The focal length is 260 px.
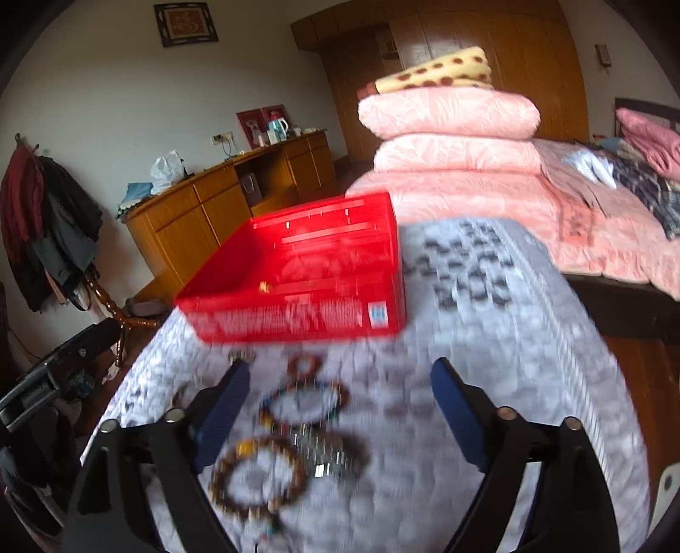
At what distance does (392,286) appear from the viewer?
20.3cm

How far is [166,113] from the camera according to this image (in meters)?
1.421

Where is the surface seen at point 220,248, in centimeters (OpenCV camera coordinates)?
(-17.6, -6.2, 35.5)

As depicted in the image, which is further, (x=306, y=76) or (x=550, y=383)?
(x=306, y=76)

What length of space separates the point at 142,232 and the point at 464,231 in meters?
1.737

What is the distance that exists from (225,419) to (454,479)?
0.462 feet

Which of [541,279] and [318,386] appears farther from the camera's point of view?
[541,279]

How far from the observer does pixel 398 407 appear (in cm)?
17.8

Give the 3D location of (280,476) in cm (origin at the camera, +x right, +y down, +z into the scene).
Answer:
(-4.3, 13.4, 15.0)

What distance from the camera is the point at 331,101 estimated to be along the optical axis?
11.015 ft

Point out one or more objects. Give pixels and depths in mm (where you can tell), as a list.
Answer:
- brown bead bracelet [256, 480]
- metal watch [327, 455]: 157 mm
- small brown ring [303, 366]
- coloured bead bracelet [303, 402]

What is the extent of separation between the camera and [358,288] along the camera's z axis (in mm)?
204

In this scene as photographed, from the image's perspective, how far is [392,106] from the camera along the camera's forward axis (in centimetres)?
73.3

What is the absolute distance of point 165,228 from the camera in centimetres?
128.6

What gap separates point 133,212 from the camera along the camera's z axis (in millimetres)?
1123

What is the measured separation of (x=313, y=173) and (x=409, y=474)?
2.739m

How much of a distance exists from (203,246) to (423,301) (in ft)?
5.427

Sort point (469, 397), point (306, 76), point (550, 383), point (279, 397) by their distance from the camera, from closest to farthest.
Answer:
point (469, 397) < point (550, 383) < point (279, 397) < point (306, 76)
